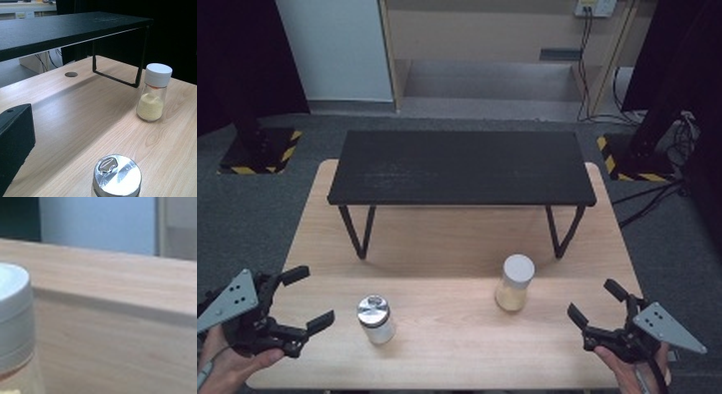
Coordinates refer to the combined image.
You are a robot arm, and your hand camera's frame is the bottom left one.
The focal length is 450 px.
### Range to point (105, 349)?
Estimated at 484 mm.

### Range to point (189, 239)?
Estimated at 2149 mm.

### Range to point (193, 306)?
Estimated at 578 mm.

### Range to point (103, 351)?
Estimated at 477 mm.

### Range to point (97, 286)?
Estimated at 662 mm.

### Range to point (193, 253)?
Estimated at 2230 mm.

